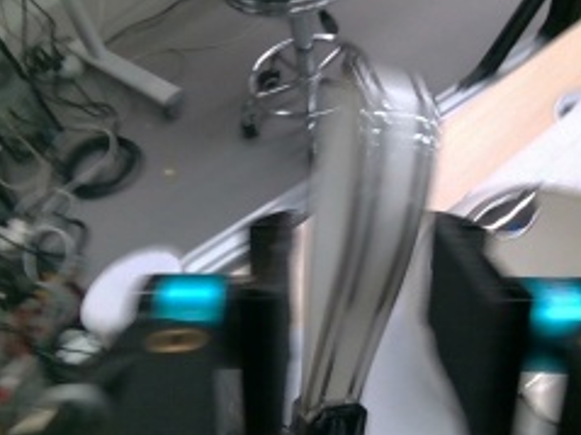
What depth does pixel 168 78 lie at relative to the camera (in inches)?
65.97

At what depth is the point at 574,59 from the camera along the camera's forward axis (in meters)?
0.52

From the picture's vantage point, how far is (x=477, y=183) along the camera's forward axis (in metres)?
0.45

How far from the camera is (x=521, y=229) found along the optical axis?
0.25m

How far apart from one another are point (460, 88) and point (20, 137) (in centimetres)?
121.4

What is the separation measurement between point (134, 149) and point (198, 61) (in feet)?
1.32

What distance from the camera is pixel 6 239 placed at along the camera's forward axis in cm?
131.3

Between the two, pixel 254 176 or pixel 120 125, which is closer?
pixel 254 176

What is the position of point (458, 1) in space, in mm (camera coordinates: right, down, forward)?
(544, -700, 1700)

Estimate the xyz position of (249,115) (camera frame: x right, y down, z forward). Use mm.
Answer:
(-110, -275, 1441)

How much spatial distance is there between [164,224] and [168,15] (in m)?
0.95

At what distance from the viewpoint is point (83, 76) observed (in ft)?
5.73

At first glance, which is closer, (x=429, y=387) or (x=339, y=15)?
(x=429, y=387)

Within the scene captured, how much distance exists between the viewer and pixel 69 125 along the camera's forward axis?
1.59 meters

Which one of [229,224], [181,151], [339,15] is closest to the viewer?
[229,224]

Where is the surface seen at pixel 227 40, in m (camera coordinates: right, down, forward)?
(-0.206, -0.582, 1.756)

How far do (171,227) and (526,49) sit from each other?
111.1 cm

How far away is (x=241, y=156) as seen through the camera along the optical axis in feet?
4.64

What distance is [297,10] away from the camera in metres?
1.04

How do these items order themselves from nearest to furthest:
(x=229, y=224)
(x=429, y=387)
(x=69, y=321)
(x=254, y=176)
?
(x=429, y=387) → (x=69, y=321) → (x=229, y=224) → (x=254, y=176)

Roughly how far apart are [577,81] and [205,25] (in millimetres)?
1535

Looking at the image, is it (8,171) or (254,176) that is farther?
(8,171)

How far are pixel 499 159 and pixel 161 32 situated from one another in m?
1.63
